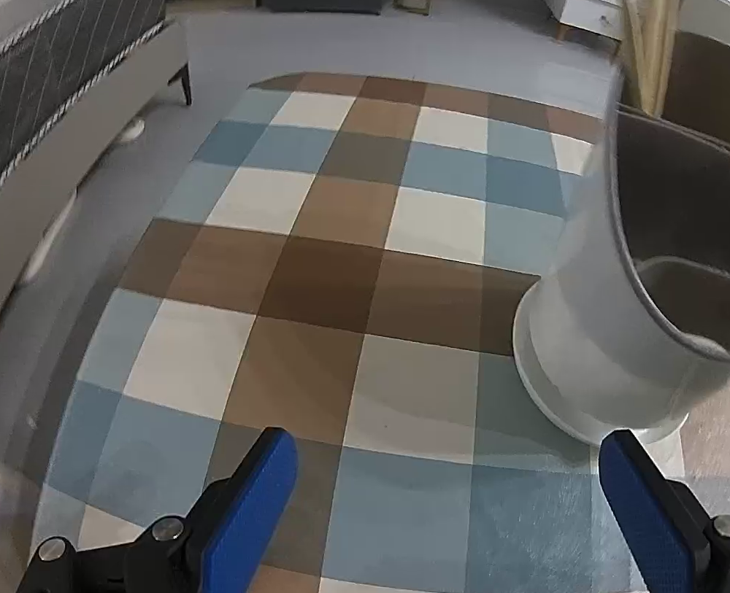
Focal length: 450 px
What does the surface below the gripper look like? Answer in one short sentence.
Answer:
It is a tabletop with a blue, brown and cream checked pattern.
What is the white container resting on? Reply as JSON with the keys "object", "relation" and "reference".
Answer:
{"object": "white container", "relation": "on", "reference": "checked table surface"}
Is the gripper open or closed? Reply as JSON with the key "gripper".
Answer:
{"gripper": "open"}
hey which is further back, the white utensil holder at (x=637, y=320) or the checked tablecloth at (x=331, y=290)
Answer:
It would be the checked tablecloth.
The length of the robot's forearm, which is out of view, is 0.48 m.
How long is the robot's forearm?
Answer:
0.48 m
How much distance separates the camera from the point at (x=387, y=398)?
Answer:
220 mm or so.
